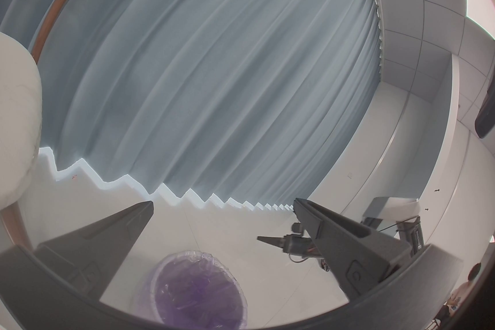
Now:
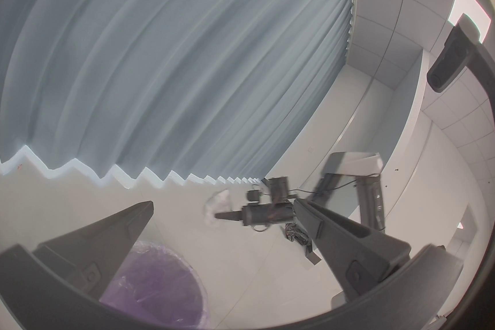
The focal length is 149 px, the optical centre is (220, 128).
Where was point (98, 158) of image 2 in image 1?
[149, 176]
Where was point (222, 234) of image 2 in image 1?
[258, 258]
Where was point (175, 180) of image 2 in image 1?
[216, 202]
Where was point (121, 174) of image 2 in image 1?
[167, 192]
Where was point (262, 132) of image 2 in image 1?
[301, 157]
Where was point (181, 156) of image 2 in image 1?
[224, 179]
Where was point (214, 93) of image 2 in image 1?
[257, 121]
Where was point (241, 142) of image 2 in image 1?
[280, 168]
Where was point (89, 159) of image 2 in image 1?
[140, 176]
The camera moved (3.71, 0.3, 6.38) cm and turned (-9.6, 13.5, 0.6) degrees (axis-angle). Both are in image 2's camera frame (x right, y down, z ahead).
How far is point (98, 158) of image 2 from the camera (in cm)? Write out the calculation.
Same point in image 1: (149, 176)
Lens distortion: too large to triangulate
Estimated depth ≈ 50.0 cm
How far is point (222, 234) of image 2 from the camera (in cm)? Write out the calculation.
Same point in image 1: (258, 258)
Lens distortion: too large to triangulate
Estimated depth ≈ 76.6 cm
